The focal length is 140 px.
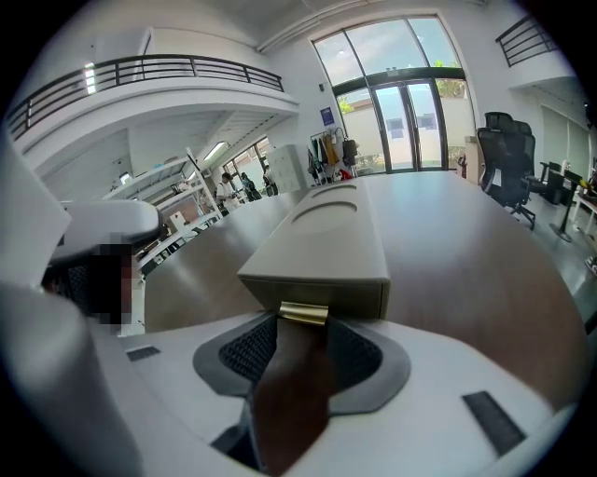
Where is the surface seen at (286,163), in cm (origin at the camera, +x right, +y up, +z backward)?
(-45.4, 229.8, -386.4)

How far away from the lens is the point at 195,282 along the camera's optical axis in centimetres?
26.7

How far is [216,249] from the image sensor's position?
391mm

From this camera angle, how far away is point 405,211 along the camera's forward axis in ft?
0.789

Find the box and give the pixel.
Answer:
[326, 242]

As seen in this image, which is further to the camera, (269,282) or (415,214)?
(415,214)

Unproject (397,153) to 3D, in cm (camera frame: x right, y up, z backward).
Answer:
(259.1, 235.5, -298.4)

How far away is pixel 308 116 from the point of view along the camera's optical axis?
3129mm

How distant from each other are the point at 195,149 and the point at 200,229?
228.3cm

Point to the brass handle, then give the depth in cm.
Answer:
(305, 313), 9.1 cm

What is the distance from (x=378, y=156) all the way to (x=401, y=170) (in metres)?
0.770

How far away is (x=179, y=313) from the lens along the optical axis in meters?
0.192

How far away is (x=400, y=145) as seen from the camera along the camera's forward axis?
283.0cm

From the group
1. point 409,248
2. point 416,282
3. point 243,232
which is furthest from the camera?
point 243,232

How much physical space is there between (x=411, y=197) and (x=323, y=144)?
369.1 centimetres

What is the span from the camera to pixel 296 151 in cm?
391.0

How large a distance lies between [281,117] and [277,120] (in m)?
0.156

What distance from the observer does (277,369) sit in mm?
101

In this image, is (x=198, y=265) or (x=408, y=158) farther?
(x=408, y=158)
